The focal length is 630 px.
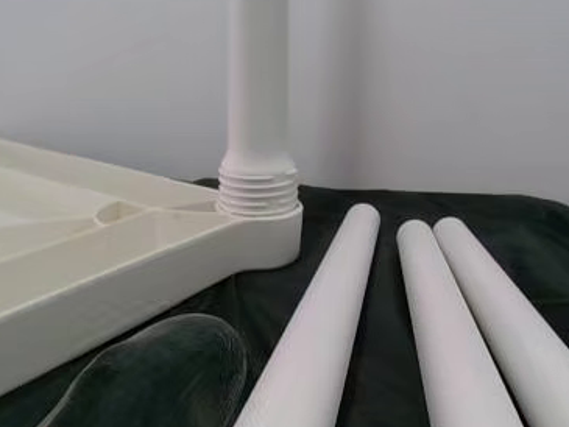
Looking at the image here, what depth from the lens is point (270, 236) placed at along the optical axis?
0.392 metres

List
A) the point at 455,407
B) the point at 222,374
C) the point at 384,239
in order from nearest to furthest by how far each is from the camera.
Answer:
the point at 222,374, the point at 455,407, the point at 384,239

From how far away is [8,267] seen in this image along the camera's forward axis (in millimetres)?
320

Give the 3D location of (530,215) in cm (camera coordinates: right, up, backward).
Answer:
(19.9, -0.1, -49.2)

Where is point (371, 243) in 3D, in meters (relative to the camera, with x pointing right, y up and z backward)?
(0.054, -0.019, -0.387)

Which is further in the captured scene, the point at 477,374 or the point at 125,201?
the point at 125,201

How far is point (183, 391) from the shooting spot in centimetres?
7.8

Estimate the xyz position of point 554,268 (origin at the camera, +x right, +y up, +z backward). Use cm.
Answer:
(17.7, -3.6, -39.6)

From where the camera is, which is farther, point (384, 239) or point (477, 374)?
point (384, 239)

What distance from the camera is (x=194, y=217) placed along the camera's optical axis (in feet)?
1.324

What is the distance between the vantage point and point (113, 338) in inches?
12.31

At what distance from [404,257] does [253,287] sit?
0.295 ft

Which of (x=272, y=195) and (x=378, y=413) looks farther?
(x=272, y=195)

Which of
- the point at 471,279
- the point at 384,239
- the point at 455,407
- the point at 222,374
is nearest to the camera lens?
the point at 222,374

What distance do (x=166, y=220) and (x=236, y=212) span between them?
0.045 metres

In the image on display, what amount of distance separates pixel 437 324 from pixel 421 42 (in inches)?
12.77

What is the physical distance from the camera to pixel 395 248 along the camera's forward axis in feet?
1.386

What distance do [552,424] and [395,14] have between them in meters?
0.399

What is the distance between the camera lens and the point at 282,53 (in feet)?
1.305

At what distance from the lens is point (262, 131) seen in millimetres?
397

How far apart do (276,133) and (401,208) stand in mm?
162

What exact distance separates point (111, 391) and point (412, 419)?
189 mm

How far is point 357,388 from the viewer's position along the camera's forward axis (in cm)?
26.3
